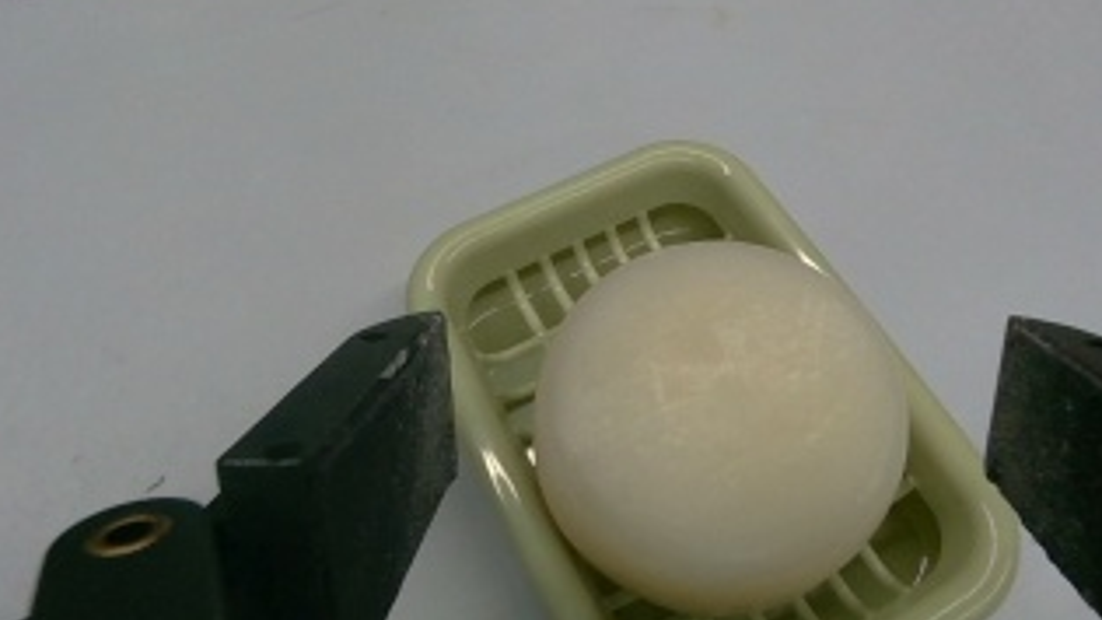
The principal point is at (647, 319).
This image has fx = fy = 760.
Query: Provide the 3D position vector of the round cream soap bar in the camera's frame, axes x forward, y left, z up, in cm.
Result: (12.6, -1.2, -1.5)
